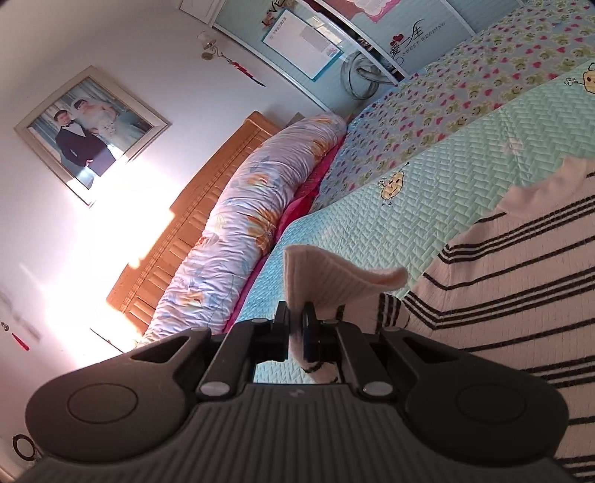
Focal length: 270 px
Q: How far is the wooden headboard @ [179, 237] from where the picture was taken? Measure in feet. A rough figure will do. Answer in a sentence.
A: Measured from the camera, the wooden headboard @ [179, 237] is 4 feet away.
Q: What's the distance from my viewpoint to the frog-patterned sheet @ [465, 86]? Measure in feet. A rough figure will do. Answer in a sentence.
A: The depth at the frog-patterned sheet @ [465, 86] is 2 feet.
Q: Is the spot at pixel [89, 91] or the rolled floral duvet @ [241, 223] the nearer one? Answer in a sentence.
A: Looking at the spot at pixel [89, 91] and the rolled floral duvet @ [241, 223], the camera sits closer to the rolled floral duvet @ [241, 223].
Q: What's the camera's distance to the spot at pixel [367, 235]? Measure in feet. A rough figure will do. Answer in a sentence.
A: Looking through the camera, the spot at pixel [367, 235] is about 2 feet away.
Q: I want to know how far the spot at pixel [173, 107] is from the camera. Measure in feet. A rough figure will do. Answer in a sentence.
A: Along the camera's viewing axis, the spot at pixel [173, 107] is 5 feet out.
Q: Depth of the spot at pixel [151, 95] from the viewer? Measure in feet. A rough figure will do. Answer in a sentence.
A: From the viewpoint of this photo, the spot at pixel [151, 95] is 5 feet away.
Q: what is distance of the spot at pixel [103, 268] to the camera
Measure in feet. A rough figure will do. Answer in a sentence.
A: The camera is separated from the spot at pixel [103, 268] by 4 feet.
